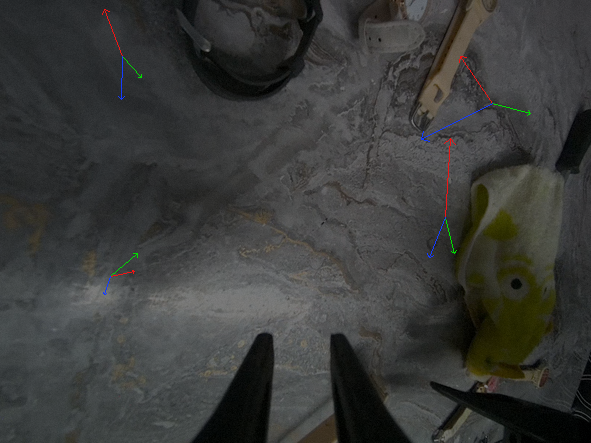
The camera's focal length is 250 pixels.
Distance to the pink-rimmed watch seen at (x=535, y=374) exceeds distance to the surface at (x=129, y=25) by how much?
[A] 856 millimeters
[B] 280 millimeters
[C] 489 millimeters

B

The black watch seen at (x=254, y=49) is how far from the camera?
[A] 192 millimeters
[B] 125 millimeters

B

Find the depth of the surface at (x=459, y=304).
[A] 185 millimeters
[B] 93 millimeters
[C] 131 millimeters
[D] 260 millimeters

D

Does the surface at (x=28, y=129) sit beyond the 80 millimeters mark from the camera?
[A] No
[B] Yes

B

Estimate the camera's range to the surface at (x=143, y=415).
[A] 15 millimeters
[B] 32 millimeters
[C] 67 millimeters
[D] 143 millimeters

D

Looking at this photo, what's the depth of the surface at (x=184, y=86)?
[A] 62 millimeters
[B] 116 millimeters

B

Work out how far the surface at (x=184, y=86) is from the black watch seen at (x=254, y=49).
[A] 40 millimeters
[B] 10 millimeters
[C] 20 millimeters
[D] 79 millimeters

A

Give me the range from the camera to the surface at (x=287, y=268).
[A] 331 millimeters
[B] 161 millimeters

B

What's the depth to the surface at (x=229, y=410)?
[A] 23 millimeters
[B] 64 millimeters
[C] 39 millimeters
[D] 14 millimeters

B

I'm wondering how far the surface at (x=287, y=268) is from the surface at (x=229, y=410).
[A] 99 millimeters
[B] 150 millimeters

A

